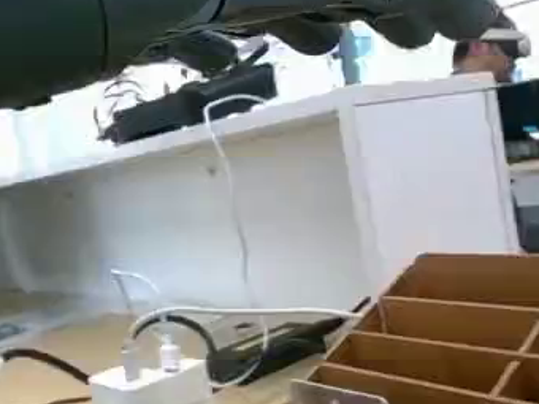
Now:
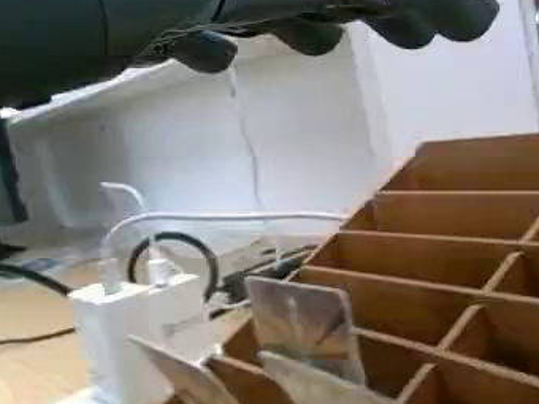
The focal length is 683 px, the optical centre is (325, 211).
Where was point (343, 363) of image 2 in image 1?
out of view
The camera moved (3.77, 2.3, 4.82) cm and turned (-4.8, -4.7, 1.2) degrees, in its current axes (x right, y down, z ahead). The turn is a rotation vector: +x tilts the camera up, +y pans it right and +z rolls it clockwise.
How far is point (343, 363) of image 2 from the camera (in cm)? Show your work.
In image 1: out of view, so can't triangulate
Depth by eye ≈ 20.4 cm
